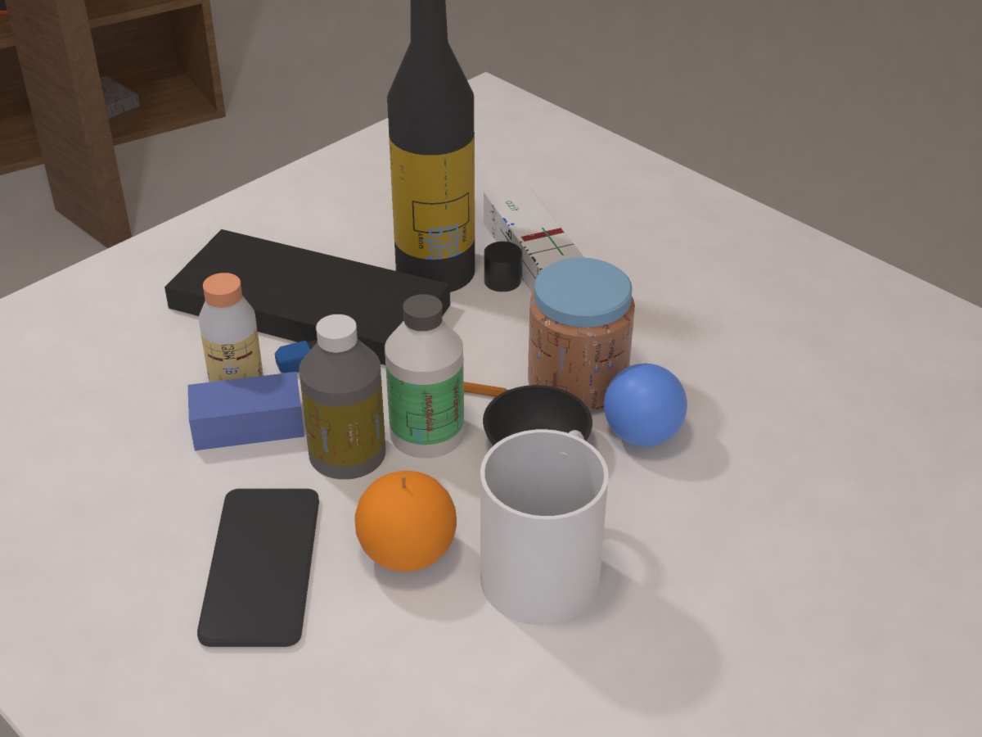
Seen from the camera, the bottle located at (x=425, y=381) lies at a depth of one hundred four centimetres.
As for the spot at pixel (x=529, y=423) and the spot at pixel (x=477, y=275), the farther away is the spot at pixel (x=477, y=275).
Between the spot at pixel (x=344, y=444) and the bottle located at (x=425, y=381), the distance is eight centimetres.
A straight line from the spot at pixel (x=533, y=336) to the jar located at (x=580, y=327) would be five centimetres long.
